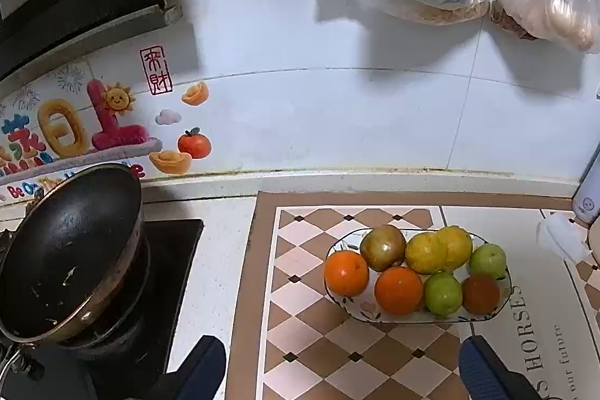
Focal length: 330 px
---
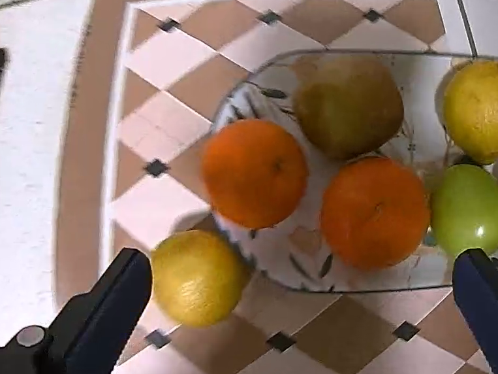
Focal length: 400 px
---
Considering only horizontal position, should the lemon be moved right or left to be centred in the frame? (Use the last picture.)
left
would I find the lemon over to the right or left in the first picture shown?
right
